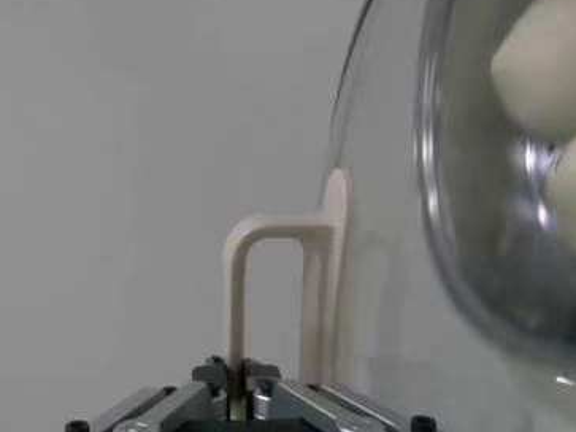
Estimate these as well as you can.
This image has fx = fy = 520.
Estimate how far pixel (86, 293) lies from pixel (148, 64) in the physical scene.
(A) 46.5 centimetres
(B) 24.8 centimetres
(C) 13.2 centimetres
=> (B) 24.8 centimetres
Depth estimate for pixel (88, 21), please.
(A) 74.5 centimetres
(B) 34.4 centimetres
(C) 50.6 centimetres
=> (C) 50.6 centimetres
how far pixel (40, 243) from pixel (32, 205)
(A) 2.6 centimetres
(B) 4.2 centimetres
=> (B) 4.2 centimetres
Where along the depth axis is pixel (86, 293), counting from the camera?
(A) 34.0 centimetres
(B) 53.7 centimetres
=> (B) 53.7 centimetres
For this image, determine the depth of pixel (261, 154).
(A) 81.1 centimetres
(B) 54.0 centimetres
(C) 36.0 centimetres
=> (B) 54.0 centimetres
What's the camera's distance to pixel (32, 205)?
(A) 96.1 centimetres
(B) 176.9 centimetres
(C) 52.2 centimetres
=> (C) 52.2 centimetres
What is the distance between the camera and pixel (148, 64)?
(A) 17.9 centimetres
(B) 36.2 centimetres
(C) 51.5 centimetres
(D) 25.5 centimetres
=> (C) 51.5 centimetres
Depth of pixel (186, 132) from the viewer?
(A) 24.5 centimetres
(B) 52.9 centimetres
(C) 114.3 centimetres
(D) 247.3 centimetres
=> (B) 52.9 centimetres
